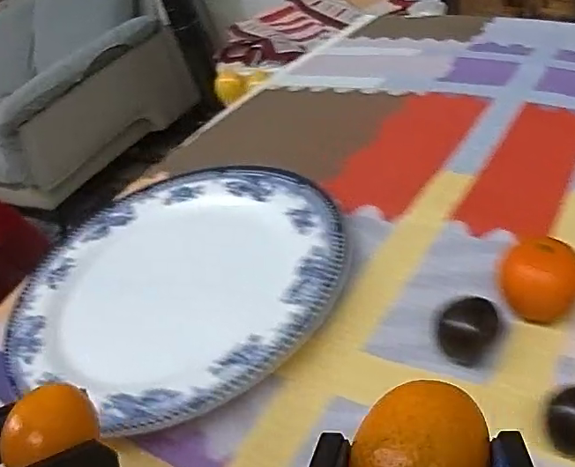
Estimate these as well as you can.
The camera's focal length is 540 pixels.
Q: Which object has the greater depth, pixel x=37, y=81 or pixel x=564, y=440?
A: pixel x=37, y=81
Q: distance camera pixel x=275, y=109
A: 49.8 centimetres
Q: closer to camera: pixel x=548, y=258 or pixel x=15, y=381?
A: pixel x=548, y=258
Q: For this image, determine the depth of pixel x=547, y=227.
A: 28.0 centimetres
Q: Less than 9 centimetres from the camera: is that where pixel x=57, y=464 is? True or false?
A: false
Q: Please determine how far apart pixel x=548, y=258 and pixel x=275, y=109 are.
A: 33.2 centimetres
